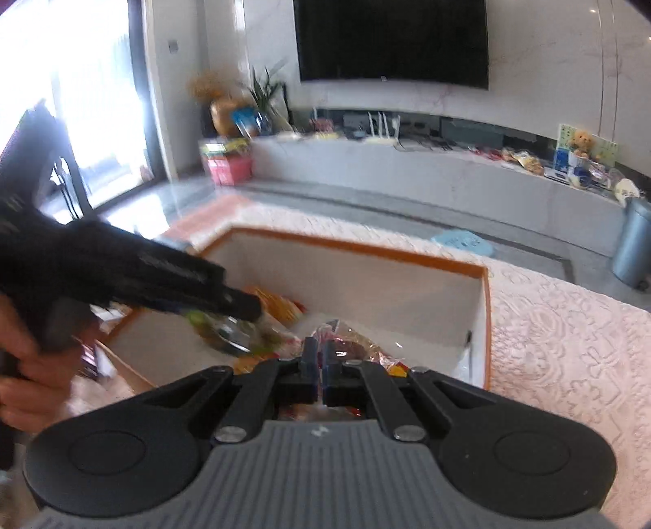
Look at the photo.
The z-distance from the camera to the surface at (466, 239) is 1.01 meters.
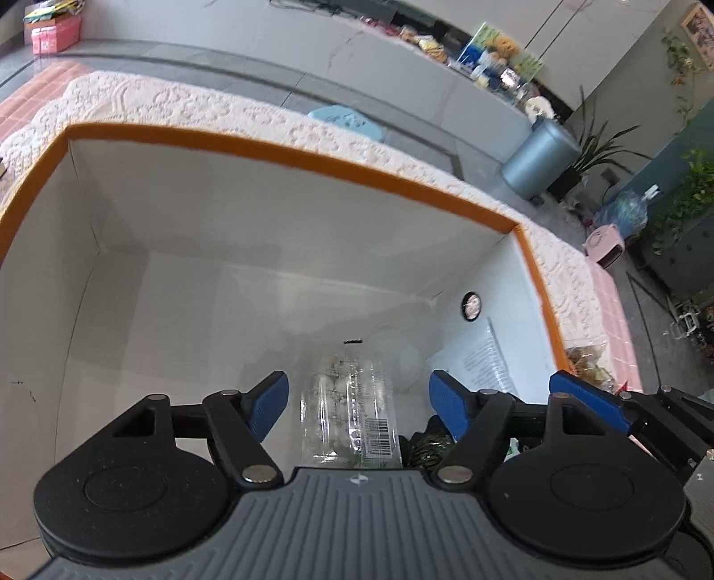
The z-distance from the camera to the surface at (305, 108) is 1.13 meters.
